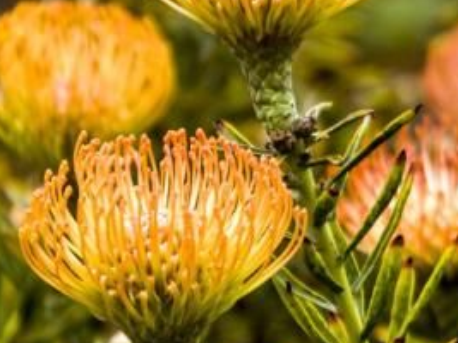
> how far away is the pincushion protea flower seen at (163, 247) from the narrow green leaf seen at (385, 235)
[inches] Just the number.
3
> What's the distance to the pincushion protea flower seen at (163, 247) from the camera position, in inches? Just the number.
31
